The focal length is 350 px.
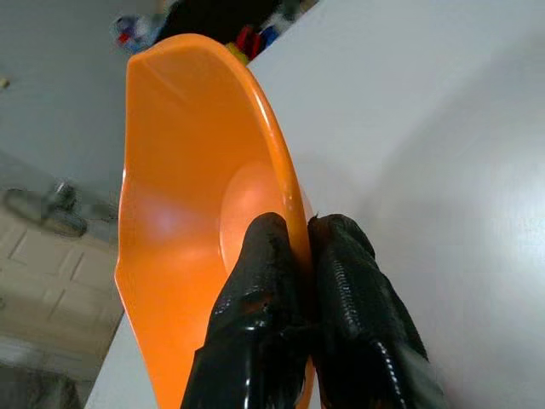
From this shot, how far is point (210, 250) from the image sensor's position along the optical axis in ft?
0.70

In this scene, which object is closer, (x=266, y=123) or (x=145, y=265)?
(x=266, y=123)

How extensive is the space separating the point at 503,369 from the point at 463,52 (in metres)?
0.23

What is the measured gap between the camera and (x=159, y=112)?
0.554 feet

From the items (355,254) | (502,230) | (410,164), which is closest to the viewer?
(355,254)

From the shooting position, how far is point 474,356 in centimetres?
16.6

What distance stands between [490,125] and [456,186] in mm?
46

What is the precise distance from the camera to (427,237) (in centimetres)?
21.7

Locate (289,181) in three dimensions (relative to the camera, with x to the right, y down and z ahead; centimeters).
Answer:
(0.3, -0.5, 7.8)

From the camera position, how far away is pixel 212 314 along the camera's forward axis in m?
0.07

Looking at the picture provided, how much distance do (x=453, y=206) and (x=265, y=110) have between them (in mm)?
178

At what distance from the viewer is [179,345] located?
0.668ft

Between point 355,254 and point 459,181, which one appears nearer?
point 355,254

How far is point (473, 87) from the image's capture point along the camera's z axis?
0.25m

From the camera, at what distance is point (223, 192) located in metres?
0.20

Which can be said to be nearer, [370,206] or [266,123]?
[266,123]

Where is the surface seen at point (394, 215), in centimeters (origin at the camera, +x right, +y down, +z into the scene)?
(8.7, 1.0, 24.6)

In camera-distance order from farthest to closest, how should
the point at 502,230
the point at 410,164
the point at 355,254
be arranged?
1. the point at 410,164
2. the point at 502,230
3. the point at 355,254

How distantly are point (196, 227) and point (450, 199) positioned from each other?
0.532 ft

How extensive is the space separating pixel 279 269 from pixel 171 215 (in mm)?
158

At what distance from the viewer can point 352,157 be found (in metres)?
0.32

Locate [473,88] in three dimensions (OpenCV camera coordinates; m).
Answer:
(0.146, -0.082, 0.248)

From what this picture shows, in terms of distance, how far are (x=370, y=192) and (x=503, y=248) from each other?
0.11 metres
